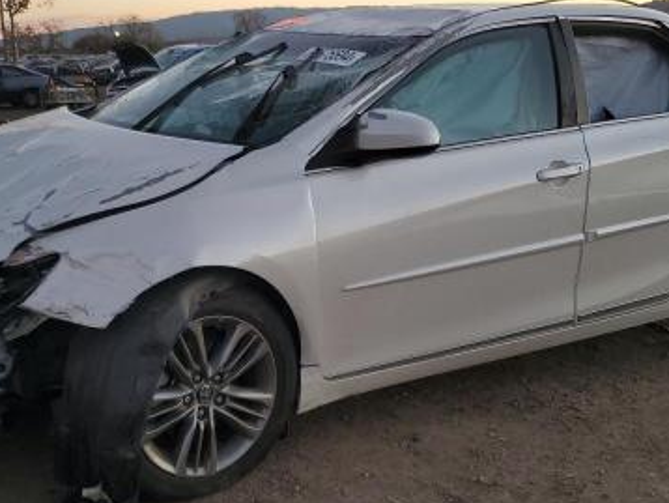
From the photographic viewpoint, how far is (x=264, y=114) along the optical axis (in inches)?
144

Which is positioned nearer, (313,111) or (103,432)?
(103,432)

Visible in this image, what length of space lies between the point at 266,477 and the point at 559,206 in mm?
1565

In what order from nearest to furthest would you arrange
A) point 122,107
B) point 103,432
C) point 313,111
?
point 103,432 → point 313,111 → point 122,107

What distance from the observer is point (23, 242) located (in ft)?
9.83

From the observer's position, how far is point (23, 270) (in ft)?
9.89

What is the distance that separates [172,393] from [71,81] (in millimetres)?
26237

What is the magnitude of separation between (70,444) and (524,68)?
2.31m

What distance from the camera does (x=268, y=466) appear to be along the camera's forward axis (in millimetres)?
3598

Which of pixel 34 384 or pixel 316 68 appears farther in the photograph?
pixel 316 68

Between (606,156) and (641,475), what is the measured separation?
129 centimetres

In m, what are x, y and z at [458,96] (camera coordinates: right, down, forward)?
(0.48, -0.60, 3.82)

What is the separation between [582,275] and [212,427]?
1.70 m

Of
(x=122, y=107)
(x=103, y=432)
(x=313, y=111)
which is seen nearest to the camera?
(x=103, y=432)

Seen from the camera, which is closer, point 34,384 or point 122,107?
point 34,384

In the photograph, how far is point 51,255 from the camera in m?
2.97

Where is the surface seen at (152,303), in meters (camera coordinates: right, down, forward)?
(-0.58, 0.17, 3.07)

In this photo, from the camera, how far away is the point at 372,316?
3.53 meters

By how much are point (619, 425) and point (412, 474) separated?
39.8 inches

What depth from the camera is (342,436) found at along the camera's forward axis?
3870mm

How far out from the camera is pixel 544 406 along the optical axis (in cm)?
423

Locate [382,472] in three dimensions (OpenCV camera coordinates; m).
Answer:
(0.17, 0.81, 3.59)

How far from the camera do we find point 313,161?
341cm
